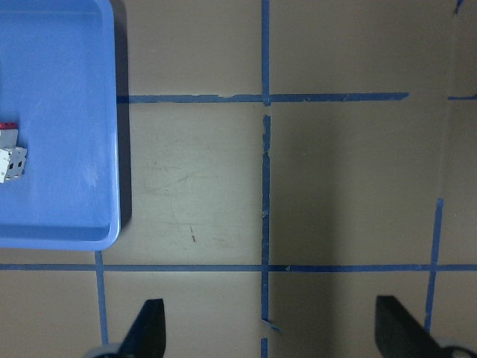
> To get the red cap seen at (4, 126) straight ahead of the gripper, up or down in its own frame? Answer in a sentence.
In the gripper's frame, the vertical direction toward the red cap seen at (4, 126) is up.
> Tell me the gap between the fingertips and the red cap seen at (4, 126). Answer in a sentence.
The red cap seen at (4, 126) sits 43.7 cm from the gripper's fingertips.
